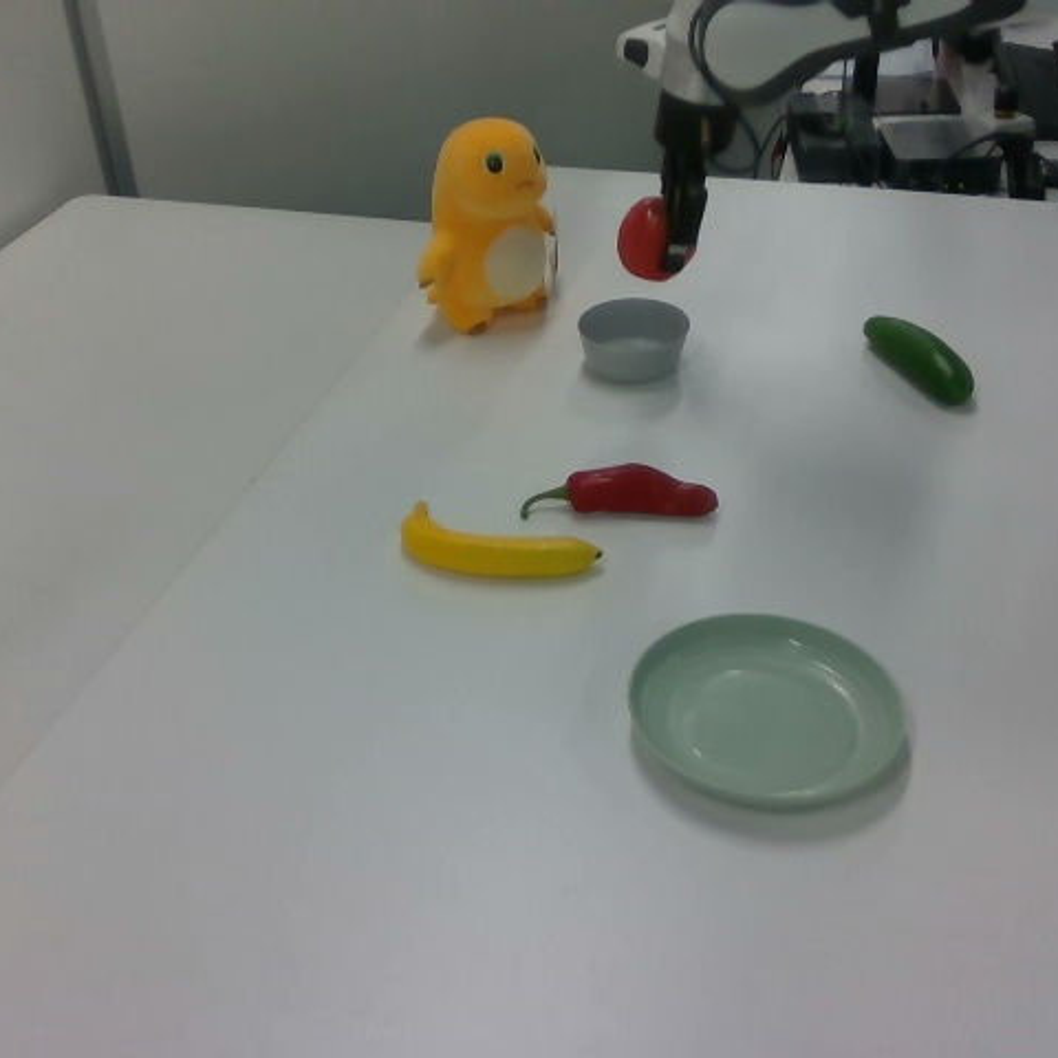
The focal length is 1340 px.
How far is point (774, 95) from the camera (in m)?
1.08
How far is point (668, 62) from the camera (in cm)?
120.9
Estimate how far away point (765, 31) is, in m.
1.04
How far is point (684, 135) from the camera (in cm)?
124.3
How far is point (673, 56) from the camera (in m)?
1.20
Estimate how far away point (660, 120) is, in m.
1.26
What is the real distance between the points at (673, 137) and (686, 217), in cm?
7.3
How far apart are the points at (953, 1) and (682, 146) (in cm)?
32.2
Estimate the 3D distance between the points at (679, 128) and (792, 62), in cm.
20.2
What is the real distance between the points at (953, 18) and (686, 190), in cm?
31.6
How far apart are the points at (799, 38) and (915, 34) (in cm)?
8.7
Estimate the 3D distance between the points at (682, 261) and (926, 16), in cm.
38.1
